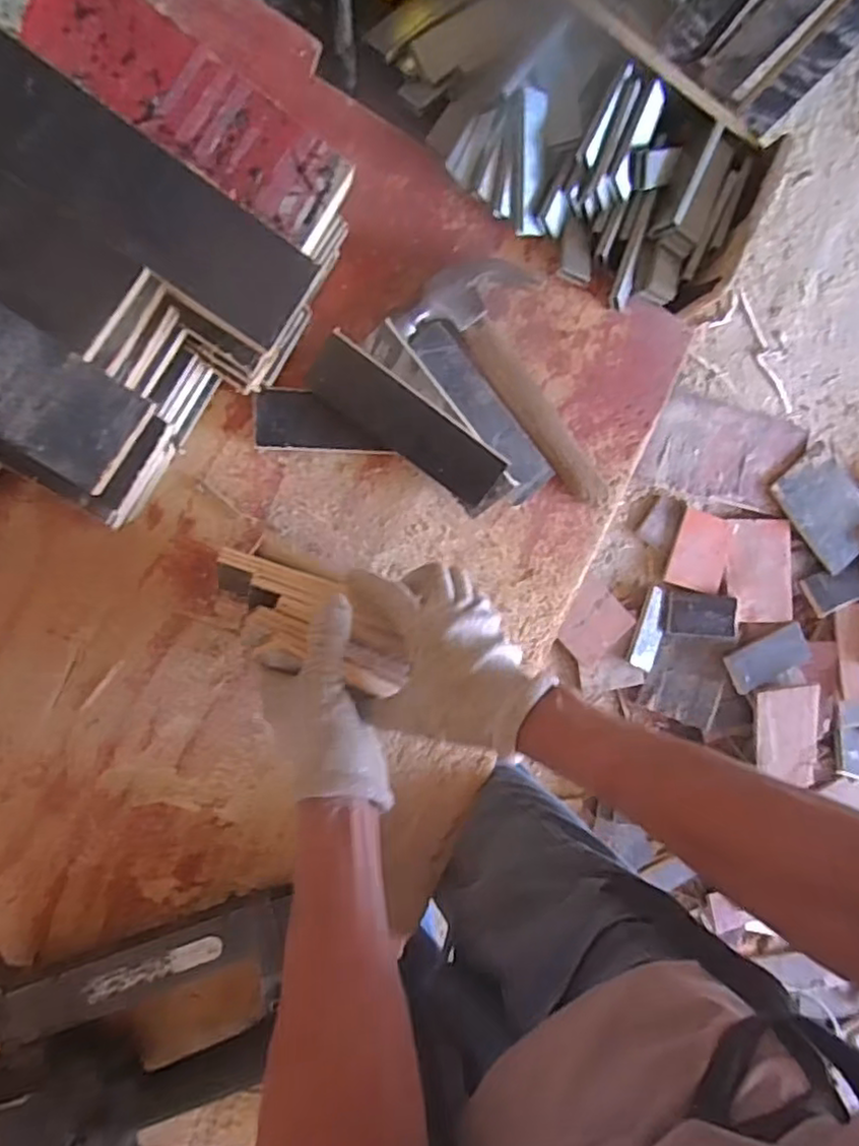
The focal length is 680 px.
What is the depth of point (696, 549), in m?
1.34
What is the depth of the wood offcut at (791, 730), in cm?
140.3
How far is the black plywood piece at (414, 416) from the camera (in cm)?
53.2
